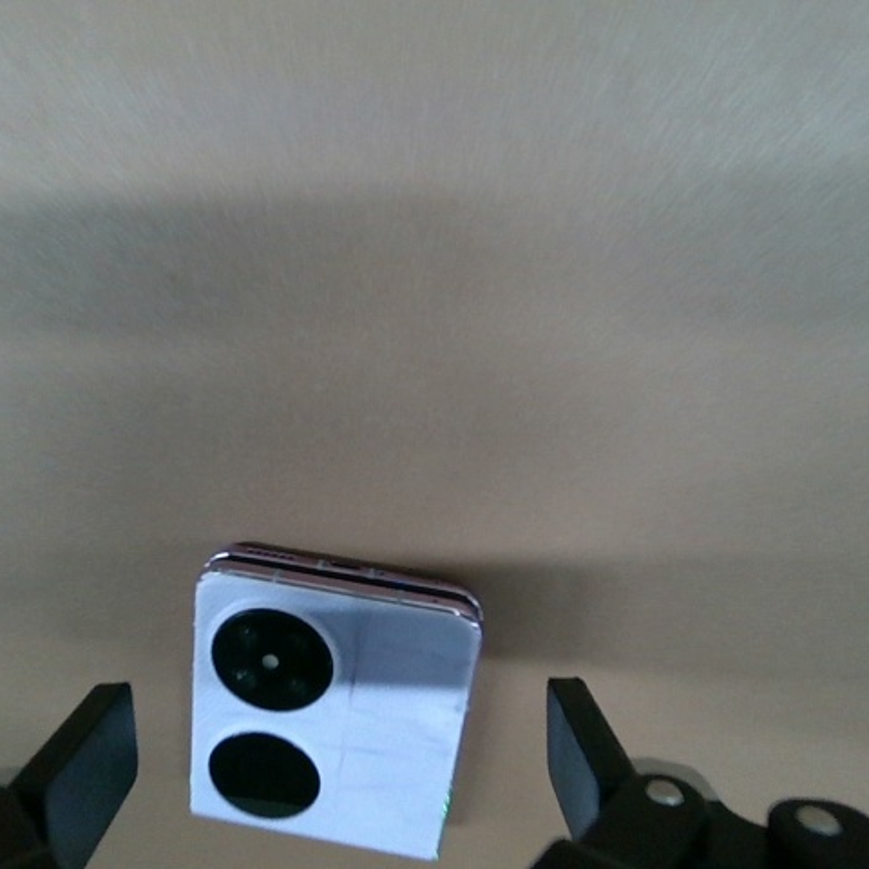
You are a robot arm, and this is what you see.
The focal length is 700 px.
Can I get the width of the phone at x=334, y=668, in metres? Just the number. 0.071
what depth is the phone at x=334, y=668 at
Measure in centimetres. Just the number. 17.8
